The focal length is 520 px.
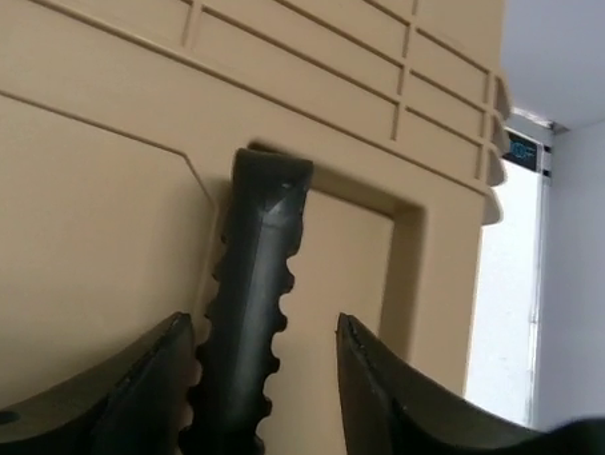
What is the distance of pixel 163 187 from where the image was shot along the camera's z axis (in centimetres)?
15.6

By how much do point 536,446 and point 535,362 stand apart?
0.58m

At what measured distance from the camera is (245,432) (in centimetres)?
11.8

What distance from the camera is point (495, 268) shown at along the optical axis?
0.54 meters

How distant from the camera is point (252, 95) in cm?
17.6

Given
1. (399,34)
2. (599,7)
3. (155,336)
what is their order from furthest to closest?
(599,7) > (399,34) > (155,336)

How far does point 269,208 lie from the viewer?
0.413ft

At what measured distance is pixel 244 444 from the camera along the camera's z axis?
0.385ft

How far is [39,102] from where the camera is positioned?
139 mm

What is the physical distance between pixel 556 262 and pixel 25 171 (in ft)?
2.00

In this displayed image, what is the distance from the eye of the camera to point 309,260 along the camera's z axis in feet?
0.65

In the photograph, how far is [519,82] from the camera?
22.43 inches

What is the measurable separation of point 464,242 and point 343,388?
11.3cm

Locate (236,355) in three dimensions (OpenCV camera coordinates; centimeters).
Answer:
(-1.5, 3.0, 11.9)

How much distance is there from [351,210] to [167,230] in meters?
0.08

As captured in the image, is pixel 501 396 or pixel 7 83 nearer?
pixel 7 83

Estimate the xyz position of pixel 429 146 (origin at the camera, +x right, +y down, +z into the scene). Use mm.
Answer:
(52, -33, 218)

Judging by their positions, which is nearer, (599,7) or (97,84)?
(97,84)

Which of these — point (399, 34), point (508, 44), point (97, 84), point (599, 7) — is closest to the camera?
point (97, 84)

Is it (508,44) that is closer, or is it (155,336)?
(155,336)

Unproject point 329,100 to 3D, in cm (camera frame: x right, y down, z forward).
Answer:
(1.0, -4.5, 19.3)

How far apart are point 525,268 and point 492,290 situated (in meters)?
0.06
